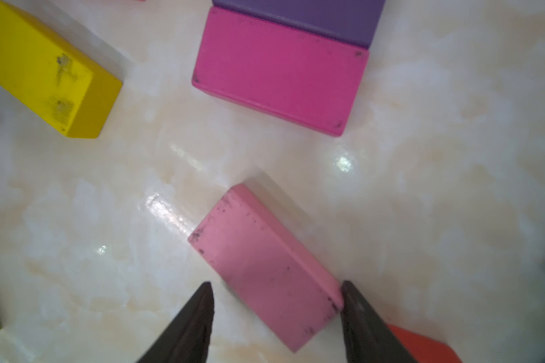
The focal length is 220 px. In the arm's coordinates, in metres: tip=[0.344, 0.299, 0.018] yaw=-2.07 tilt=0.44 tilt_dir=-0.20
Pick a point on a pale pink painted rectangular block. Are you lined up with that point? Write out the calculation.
Pale pink painted rectangular block: pixel (261, 265)
Where the gripper would land: (277, 298)
Gap right in the image ~ -0.005 m
Gap up in the image ~ 0.018 m
Image right, in the arm's axes = (cos(yaw), sin(yaw)) = (cos(-2.07), sin(-2.07)) = (-0.479, -0.878)
Image up, in the arm's axes = (-sin(yaw), cos(yaw)) = (0.878, -0.479)
Move = gap right * image right + gap up * image up = -0.005 * (-0.479, -0.878) + 0.018 * (0.878, -0.479) = (0.018, -0.004) m
Goal = tip + move = (0.344, 0.299) + (0.018, -0.004) = (0.362, 0.295) m
Length of the move = sqrt(0.018**2 + (-0.004)**2) = 0.018 m
Lined up (within 0.02 m)? 0.018 < 0.02, so yes
